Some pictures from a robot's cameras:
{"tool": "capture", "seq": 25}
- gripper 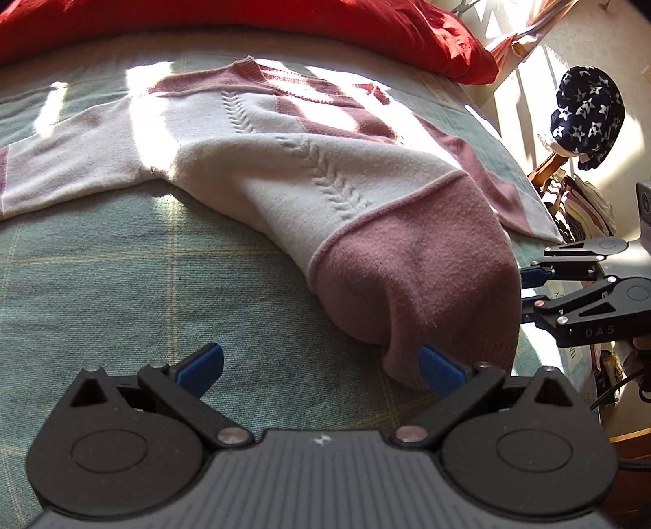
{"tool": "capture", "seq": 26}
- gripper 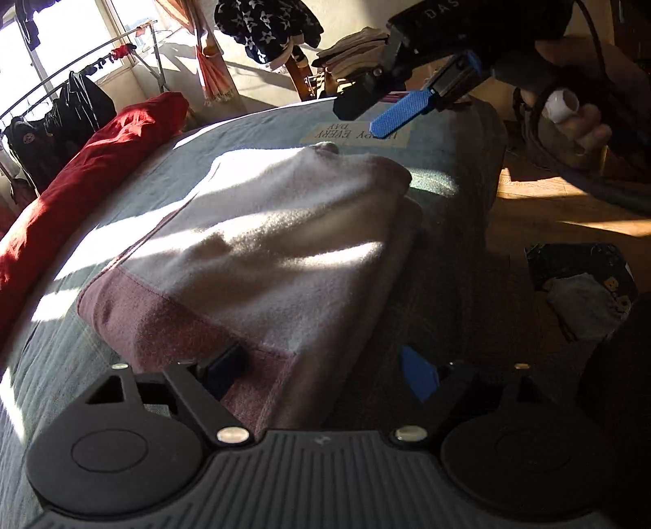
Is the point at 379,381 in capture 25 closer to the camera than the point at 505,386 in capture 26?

No

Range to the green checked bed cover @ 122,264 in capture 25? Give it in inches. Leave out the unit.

7.6

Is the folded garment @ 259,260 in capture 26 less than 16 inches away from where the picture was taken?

Yes

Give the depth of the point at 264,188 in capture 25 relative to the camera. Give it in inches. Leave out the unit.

8.7

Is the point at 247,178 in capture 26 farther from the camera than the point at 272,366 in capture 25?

Yes

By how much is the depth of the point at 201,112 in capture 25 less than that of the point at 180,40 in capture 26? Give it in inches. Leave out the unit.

47.4

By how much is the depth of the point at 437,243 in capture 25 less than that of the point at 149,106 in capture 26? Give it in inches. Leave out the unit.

22.4

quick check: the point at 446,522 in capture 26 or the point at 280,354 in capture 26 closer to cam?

point at 446,522 in capture 26

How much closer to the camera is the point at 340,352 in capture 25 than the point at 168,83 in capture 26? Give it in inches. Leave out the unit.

64.4

